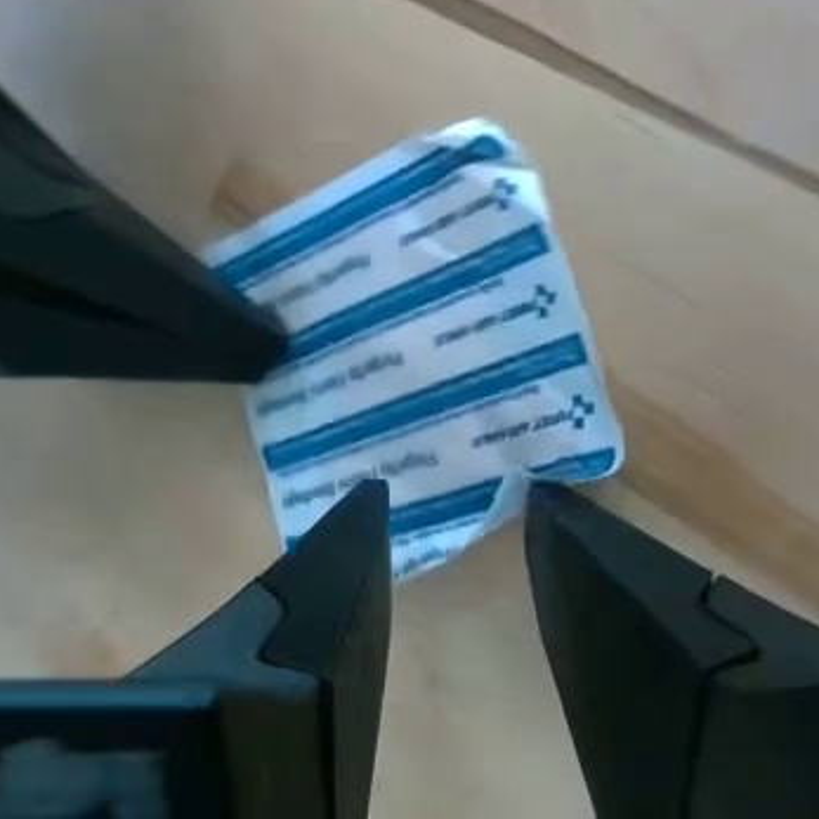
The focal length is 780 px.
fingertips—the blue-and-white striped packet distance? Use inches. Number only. 1.1
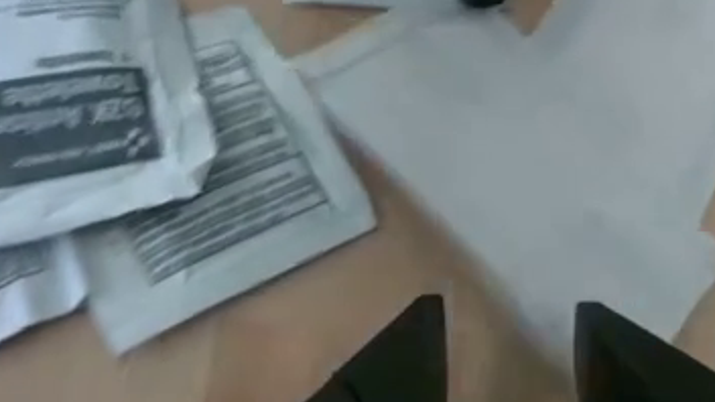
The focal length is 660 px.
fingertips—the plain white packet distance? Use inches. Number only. 2.0
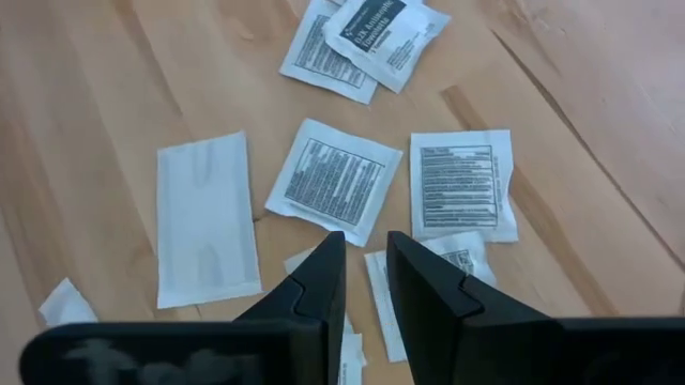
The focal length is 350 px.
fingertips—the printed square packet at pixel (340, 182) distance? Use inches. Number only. 3.0
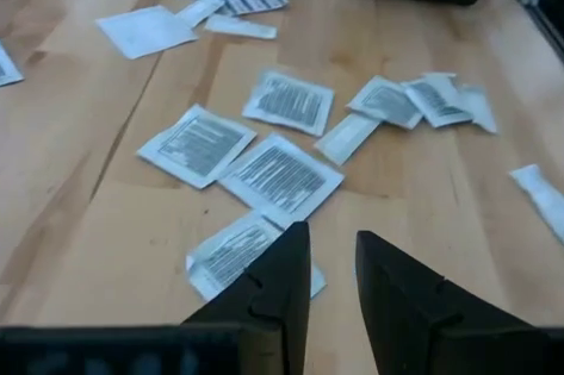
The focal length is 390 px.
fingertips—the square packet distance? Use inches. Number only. 3.7
